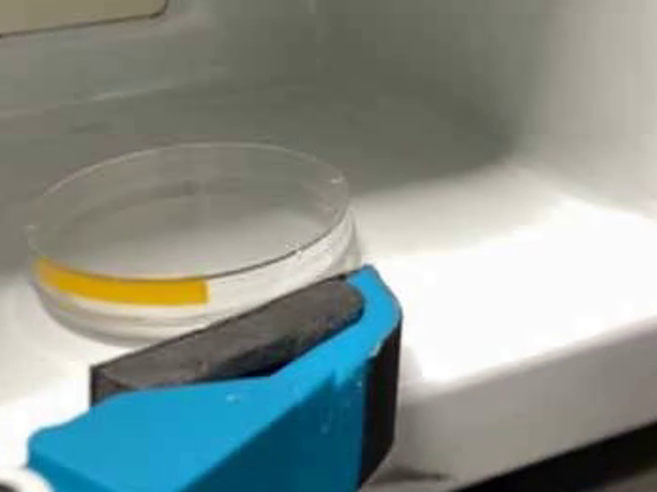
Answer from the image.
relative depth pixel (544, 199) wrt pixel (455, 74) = -4.7 centimeters
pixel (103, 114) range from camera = 38.5 centimeters
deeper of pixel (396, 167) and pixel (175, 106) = Pixel (175, 106)
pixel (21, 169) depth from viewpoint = 32.9 centimeters
